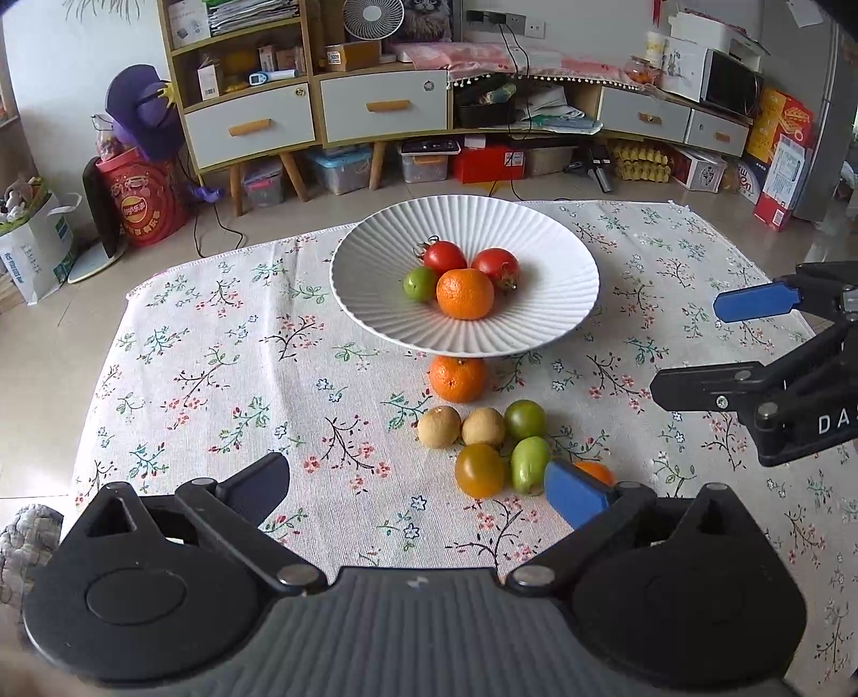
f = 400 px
Prompt: I need to know which of the white ribbed plate at x=558, y=286 and the small brown round fruit at x=439, y=427 is farther from the camera. Tell me briefly.
Response: Farther: the white ribbed plate

Prompt: Does the small brown round fruit at x=439, y=427 measure less than 1cm from side to side? (yes/no)
Response: no

Prompt: How far is the white ribbed plate at x=558, y=286 to the small brown round fruit at x=439, y=427, in centimetres? Round it. Tell me briefly.
Response: approx 15cm

